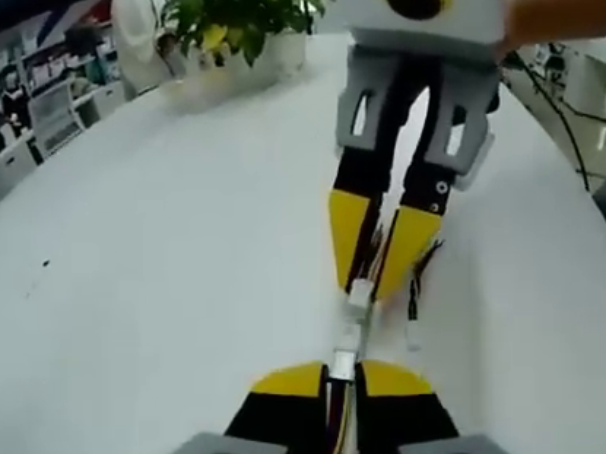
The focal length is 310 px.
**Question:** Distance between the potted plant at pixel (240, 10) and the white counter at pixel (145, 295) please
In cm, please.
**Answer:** Looks like 55.1 cm.

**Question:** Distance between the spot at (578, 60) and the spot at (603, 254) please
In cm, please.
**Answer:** Looks like 346.8 cm.

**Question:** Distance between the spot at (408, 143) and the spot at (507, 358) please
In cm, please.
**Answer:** Looks like 27.3 cm.

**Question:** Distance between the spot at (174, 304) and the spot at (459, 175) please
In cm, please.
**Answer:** Looks like 20.7 cm.

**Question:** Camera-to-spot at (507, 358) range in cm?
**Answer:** About 13.6 cm from the camera.

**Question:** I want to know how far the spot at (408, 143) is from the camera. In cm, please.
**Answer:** It's roughly 34.3 cm from the lens.

